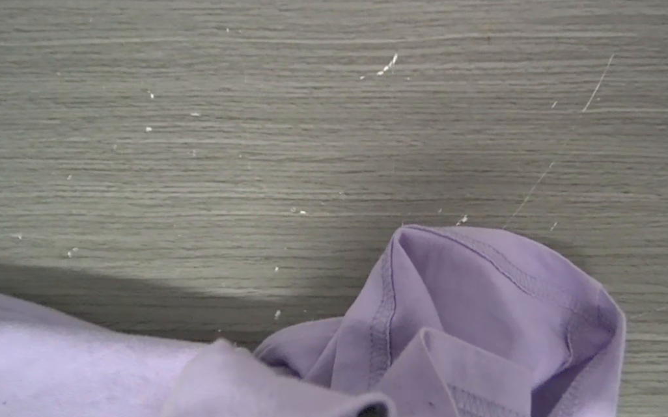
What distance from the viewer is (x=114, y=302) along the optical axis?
208mm

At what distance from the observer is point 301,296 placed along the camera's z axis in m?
0.191

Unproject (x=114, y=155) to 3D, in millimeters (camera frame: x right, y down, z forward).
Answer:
(-93, -22, 217)

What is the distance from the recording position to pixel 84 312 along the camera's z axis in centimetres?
21.1

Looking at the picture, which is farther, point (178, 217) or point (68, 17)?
point (68, 17)

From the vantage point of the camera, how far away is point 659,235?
159mm

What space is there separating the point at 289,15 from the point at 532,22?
0.359ft

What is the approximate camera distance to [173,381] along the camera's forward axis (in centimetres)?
16.8

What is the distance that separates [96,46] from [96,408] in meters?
0.147

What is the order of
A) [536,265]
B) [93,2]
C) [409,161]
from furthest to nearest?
1. [93,2]
2. [409,161]
3. [536,265]

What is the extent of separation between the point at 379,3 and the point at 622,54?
110 millimetres

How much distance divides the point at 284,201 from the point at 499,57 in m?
0.111

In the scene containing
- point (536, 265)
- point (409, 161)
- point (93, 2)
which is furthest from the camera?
point (93, 2)

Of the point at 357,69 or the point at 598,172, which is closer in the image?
the point at 598,172

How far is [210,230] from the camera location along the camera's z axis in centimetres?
20.3

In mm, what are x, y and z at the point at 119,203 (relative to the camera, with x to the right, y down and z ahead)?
(-90, -2, 213)

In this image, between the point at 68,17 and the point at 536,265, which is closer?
the point at 536,265

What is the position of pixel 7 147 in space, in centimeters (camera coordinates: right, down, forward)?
(-14.1, -2.5, 22.8)

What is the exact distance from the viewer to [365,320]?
16.3cm

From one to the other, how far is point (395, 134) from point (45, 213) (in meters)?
0.156

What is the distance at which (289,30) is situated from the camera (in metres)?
0.206

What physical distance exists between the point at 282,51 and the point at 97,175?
0.096m

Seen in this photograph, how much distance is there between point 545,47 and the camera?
0.586ft
